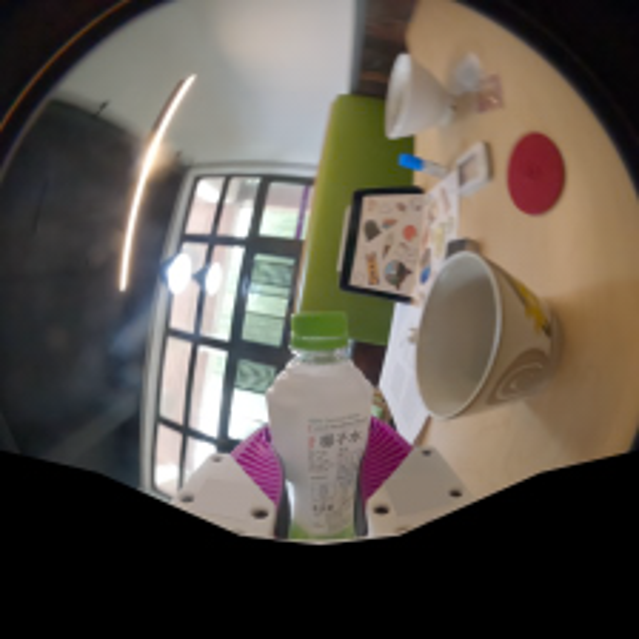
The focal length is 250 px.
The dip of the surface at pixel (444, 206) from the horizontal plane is 1°.
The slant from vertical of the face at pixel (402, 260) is 38°.
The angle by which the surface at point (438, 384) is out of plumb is 17°.
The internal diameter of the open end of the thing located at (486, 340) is 9.6 centimetres.
